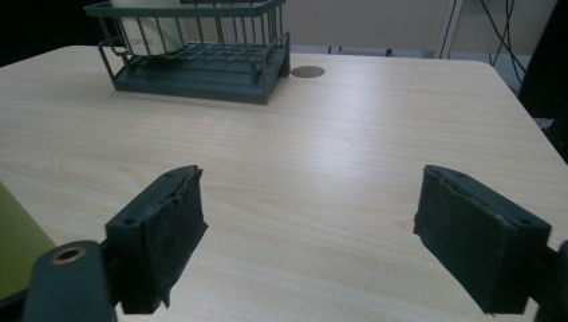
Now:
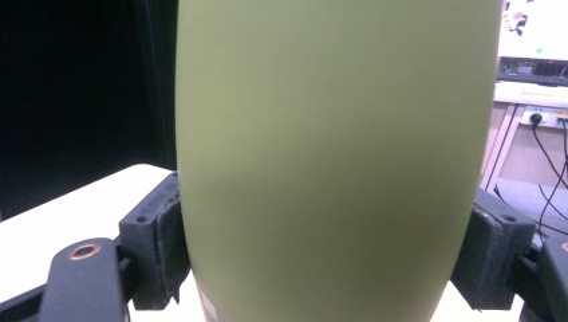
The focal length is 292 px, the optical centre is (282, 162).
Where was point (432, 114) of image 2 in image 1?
out of view
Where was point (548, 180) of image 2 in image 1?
[493, 45]
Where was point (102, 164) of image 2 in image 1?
hidden
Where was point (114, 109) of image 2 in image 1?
[44, 25]
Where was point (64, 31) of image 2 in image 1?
out of view
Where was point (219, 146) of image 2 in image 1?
out of view
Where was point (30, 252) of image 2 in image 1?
out of view
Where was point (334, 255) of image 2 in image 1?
out of view
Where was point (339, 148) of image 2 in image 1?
out of view
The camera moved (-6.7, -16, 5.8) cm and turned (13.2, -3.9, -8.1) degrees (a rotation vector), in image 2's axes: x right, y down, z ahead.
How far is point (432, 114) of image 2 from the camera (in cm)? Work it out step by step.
Same point in image 1: out of view, so can't triangulate
Depth by eye ≈ 4.8 cm
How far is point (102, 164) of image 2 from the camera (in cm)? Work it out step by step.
Same point in image 1: hidden, so can't triangulate
Depth by eye ≈ 129.4 cm
